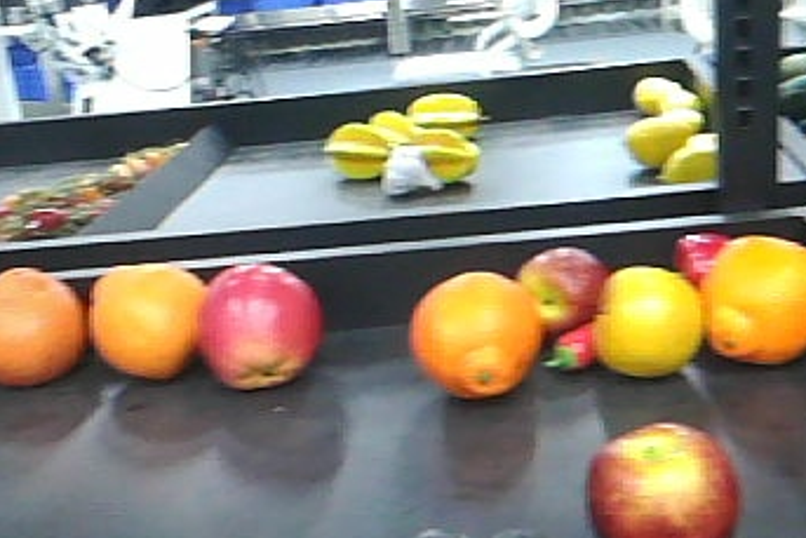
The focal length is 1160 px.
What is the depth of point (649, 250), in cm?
98.6
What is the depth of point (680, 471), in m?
0.572
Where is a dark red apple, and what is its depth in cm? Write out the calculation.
Pixel: (565, 278)
Opposite edges: (550, 249), (587, 320)
Apparent size = √((587 − 550)² + (320 − 249)²) = 80 px
Actual size ≈ 6.5 cm
Depth = focal length × actual size / apparent size = 1160 × 6.5 / 80 = 94.2 cm
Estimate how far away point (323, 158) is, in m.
1.651
